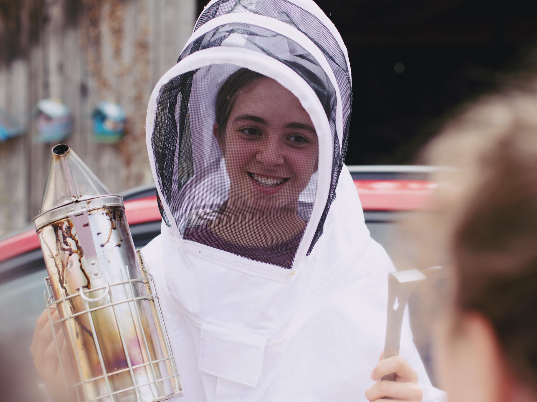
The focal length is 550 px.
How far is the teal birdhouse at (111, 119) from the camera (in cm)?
443.4
